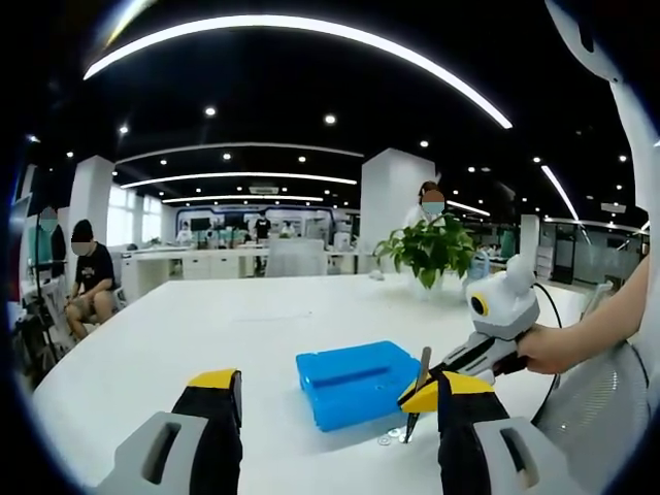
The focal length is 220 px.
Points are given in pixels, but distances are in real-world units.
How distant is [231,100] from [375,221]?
9.762 ft

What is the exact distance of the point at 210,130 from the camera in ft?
8.180

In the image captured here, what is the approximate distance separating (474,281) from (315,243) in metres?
1.349

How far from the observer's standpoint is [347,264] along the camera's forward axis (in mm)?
3882

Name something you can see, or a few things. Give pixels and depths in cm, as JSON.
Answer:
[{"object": "container", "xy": [356, 381], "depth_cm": 31.8}]

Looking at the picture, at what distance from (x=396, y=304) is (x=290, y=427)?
1.969 ft

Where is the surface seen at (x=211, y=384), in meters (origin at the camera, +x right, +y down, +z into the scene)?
(-0.060, 0.053, 0.076)

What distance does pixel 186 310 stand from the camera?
55.0cm

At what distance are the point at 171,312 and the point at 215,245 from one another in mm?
4906

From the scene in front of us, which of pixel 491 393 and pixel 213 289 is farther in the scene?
pixel 213 289

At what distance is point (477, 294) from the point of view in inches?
7.77

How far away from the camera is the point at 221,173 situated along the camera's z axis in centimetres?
409.4

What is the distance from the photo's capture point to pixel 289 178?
4764mm

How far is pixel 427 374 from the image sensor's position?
7.67 inches

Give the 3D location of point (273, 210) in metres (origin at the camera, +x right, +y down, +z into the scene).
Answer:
(-1.603, -1.351, 4.816)

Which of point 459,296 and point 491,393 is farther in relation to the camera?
point 459,296

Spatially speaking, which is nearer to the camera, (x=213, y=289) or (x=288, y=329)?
(x=288, y=329)

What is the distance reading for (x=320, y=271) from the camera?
6.041 ft
